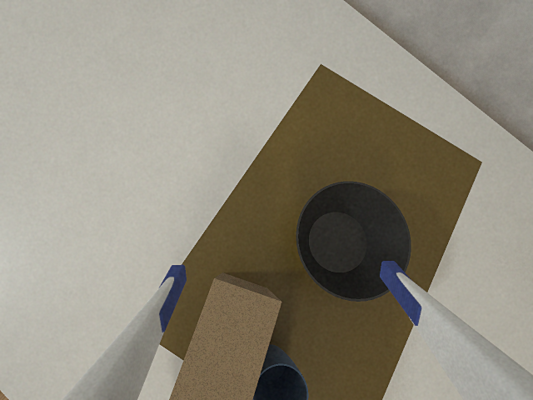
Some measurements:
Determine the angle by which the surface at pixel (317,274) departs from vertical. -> 27 degrees
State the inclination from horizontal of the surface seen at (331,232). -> 0 degrees
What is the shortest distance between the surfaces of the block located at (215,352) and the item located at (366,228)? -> 4.3 centimeters
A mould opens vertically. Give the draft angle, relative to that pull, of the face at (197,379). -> 90 degrees
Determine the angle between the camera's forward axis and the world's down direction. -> 14 degrees
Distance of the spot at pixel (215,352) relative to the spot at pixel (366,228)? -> 24.0 centimeters
